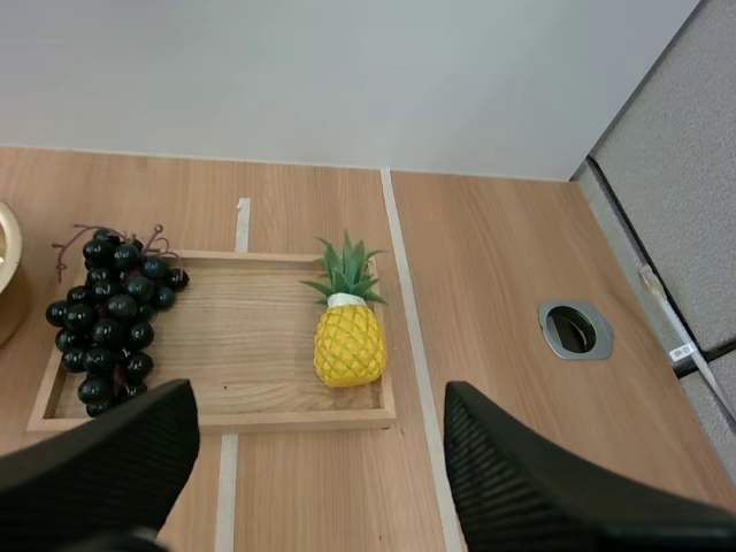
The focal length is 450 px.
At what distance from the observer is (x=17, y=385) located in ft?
1.239

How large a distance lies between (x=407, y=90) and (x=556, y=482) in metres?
0.457

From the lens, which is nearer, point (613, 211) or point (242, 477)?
point (242, 477)

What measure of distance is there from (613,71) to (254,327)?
43.5cm

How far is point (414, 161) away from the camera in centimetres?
52.6

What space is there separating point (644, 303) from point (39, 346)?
62.0 centimetres

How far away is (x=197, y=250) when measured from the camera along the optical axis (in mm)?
487

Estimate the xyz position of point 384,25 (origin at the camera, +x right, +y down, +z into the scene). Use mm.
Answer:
(13, -233, 405)

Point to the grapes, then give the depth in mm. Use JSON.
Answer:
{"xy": [108, 317], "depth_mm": 371}

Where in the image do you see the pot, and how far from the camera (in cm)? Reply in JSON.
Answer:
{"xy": [6, 276], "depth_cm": 36.2}

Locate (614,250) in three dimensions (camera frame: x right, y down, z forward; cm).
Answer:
(30.3, -3.8, 55.1)

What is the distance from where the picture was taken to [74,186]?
531 mm

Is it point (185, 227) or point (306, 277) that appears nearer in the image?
point (306, 277)

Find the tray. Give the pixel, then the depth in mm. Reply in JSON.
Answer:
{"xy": [253, 344], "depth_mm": 417}

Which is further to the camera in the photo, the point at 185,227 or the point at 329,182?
the point at 329,182

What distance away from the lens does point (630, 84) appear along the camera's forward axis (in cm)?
46.0

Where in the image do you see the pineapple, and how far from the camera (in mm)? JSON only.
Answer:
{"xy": [349, 339], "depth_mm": 379}

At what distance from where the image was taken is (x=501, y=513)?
3.01 inches

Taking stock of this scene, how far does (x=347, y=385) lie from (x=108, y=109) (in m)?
0.417

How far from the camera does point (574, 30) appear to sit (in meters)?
0.413

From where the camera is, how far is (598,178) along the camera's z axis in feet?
1.950
